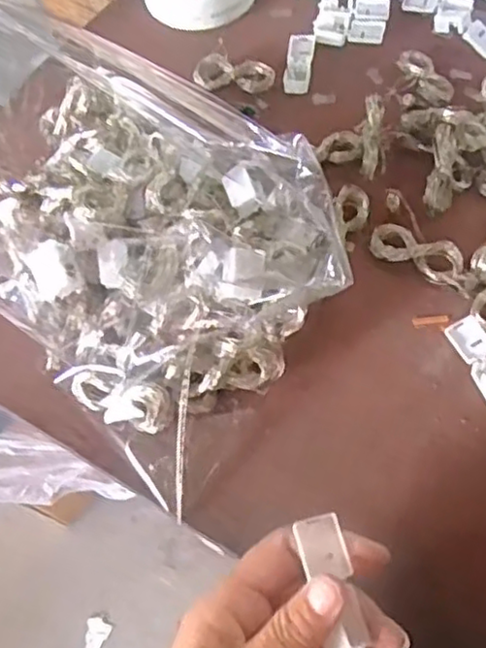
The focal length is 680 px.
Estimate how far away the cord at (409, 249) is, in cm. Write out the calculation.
Endpoints: (370, 236), (474, 281)
True size ≈ 7.3 cm
Size in pixels = √((474 − 370)² + (281 − 236)²) = 113 px
Depth = focal length × true size / size in pixels = 680 × 7.3 / 113 = 43.9 cm
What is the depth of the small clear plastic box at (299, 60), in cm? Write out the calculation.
Endpoints: (303, 34), (293, 94)
True size ≈ 4.7 cm
Size in pixels = √((303 − 293)² + (94 − 34)²) = 61 px
Depth = focal length × true size / size in pixels = 680 × 4.7 / 61 = 52.4 cm
